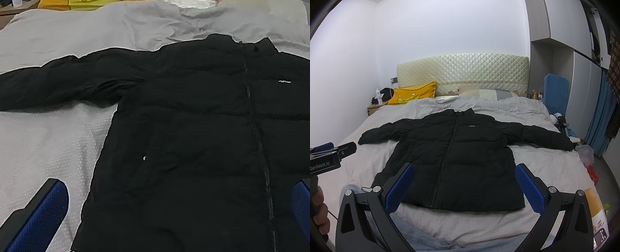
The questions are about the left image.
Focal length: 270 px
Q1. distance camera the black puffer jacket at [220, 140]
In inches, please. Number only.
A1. 19.0

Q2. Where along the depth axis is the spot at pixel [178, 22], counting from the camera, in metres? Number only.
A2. 0.889

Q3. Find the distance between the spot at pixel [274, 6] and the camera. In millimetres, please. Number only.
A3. 1004

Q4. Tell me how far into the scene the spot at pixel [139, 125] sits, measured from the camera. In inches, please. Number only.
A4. 20.9

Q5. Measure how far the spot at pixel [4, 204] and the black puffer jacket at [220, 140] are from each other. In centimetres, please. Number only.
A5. 42.5

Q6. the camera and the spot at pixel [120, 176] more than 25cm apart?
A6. yes

